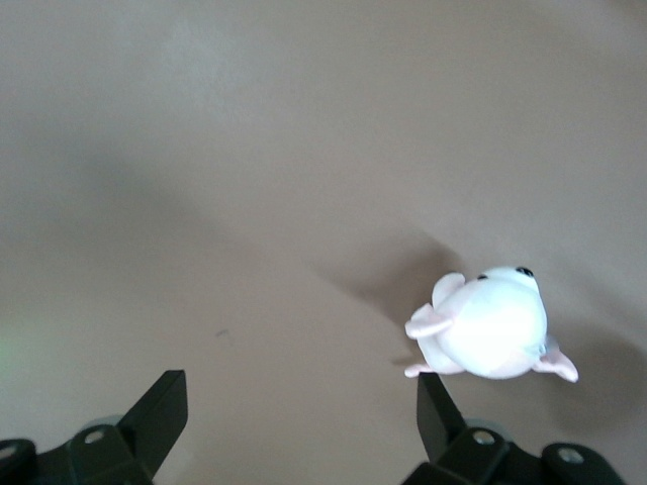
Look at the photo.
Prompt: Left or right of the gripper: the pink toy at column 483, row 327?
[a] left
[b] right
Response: b

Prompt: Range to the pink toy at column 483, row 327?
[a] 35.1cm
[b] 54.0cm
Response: a

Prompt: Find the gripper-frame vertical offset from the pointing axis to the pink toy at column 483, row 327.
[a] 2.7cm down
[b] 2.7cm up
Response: a

